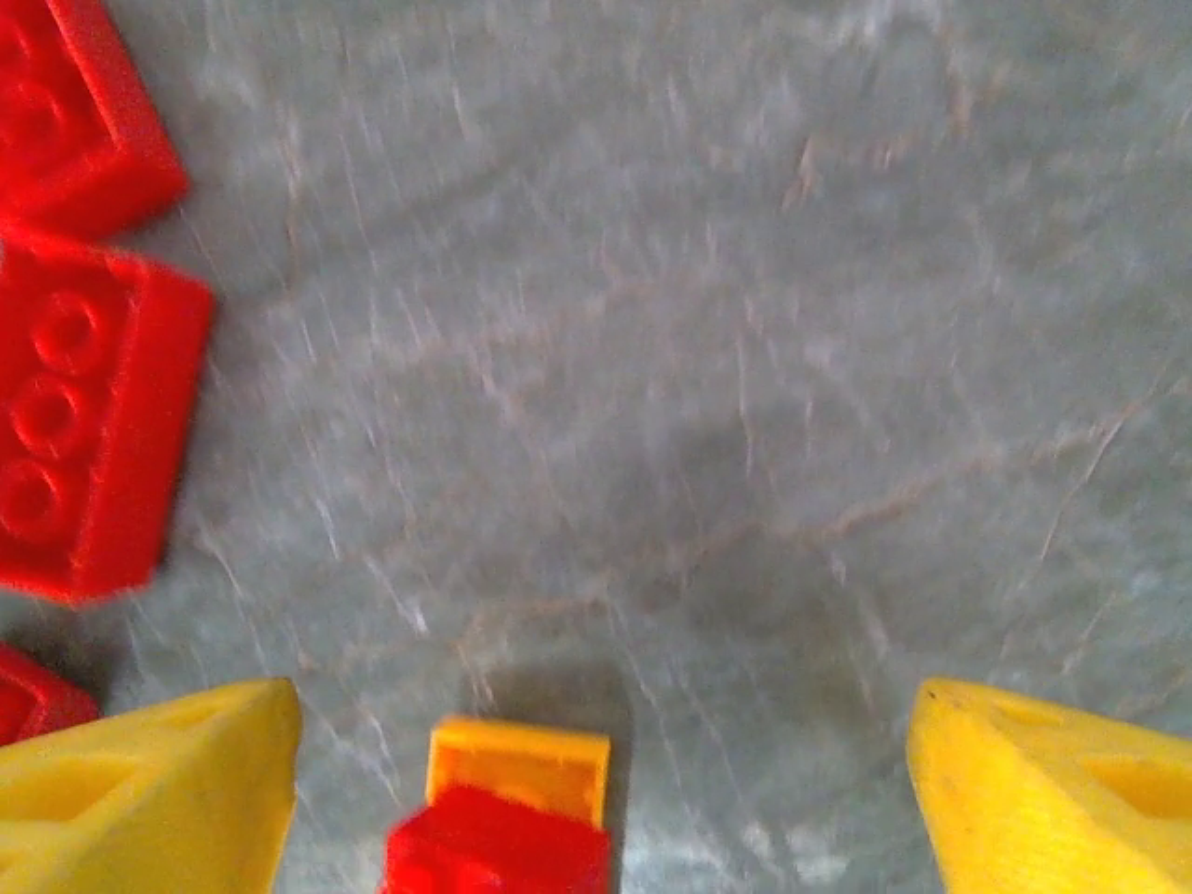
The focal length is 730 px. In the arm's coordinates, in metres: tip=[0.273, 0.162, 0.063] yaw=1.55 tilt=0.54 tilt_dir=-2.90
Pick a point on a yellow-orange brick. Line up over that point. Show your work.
Yellow-orange brick: pixel (522, 760)
Going straight down, the gripper lands at: (643, 640)
Error right in the picture ≈ -0.020 m
Error up in the picture ≈ -0.019 m
Picture right, in the arm's axes = (cos(yaw), sin(yaw)) = (cos(1.55), sin(1.55)) = (0.021, 1.000)
Picture up, in the arm's axes = (-sin(yaw), cos(yaw)) = (-1.000, 0.021)
Move = error right * picture right + error up * picture up = -0.020 * (0.021, 1.000) + (-0.019) * (-1.000, 0.021) = (0.019, -0.020) m
New position = tip + move = (0.273, 0.162) + (0.019, -0.020) = (0.292, 0.142) m
Length of the move = sqrt(0.019^2 + (-0.020)^2) = 0.028 m
Lined up before the move (within 0.02 m)? 0.028 >= 0.02, so no
